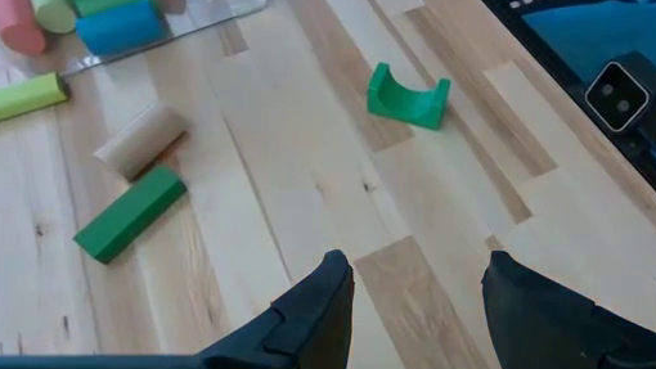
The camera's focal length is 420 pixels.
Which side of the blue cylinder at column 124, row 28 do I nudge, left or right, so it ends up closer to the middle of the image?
left
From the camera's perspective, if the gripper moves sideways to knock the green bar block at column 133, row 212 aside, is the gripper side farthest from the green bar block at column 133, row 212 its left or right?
right
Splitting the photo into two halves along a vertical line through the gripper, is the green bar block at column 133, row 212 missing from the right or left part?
right
